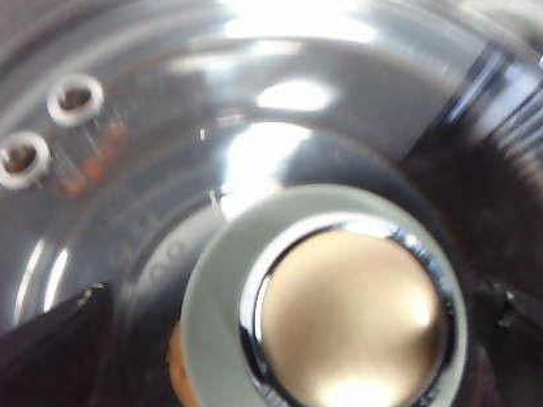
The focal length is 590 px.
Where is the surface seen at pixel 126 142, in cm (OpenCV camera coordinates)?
(-4.7, -2.0, 19.5)

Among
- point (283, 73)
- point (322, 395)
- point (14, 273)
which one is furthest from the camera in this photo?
point (283, 73)

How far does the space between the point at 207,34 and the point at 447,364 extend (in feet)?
0.431

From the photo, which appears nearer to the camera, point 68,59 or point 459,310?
point 459,310

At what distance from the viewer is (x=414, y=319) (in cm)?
11.9

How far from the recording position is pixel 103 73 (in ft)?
0.624

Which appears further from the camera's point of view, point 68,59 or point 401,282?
point 68,59

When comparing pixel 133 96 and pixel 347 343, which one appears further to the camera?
pixel 133 96

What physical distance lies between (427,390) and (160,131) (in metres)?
0.123

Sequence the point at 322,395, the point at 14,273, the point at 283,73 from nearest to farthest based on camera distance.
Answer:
the point at 322,395 < the point at 14,273 < the point at 283,73

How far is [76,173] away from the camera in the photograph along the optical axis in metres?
0.191

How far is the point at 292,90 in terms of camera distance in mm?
209

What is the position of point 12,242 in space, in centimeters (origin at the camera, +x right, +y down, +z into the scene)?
(-7.9, 1.2, 18.6)

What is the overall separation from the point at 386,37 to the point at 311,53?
0.027 m

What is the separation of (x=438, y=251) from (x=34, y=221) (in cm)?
12.6

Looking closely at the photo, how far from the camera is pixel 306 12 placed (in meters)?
0.200

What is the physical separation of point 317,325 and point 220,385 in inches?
1.04

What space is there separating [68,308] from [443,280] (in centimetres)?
7.5

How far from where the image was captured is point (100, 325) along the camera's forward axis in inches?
4.98

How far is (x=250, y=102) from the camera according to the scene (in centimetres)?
20.8

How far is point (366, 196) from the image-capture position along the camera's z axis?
13.9 centimetres

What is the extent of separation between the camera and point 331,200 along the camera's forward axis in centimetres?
13.5

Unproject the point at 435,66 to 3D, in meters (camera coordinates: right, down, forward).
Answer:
(0.057, -0.048, 0.203)
